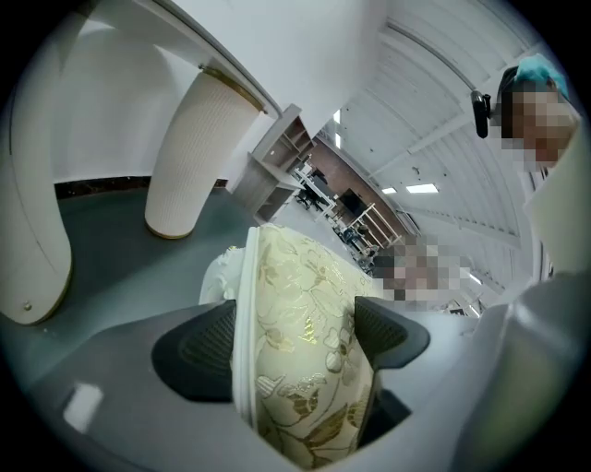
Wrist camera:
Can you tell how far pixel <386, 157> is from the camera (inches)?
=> 138.4 inches from the camera.
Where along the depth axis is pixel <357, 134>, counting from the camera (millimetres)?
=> It's 3706 millimetres away.
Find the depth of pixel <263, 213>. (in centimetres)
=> About 192.0 centimetres from the camera.
